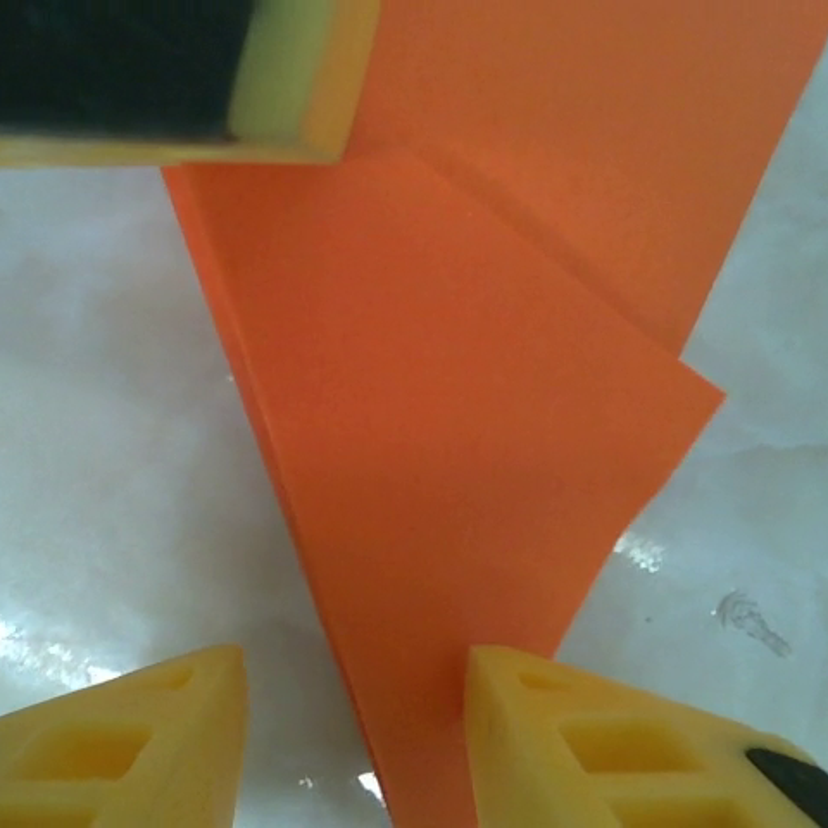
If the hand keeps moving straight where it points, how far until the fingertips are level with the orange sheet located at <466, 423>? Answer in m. 0.023 meters
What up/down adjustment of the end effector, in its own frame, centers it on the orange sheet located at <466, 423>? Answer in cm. 2.8 centimeters up
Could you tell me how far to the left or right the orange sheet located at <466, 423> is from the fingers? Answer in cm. 1.6 centimeters to the right
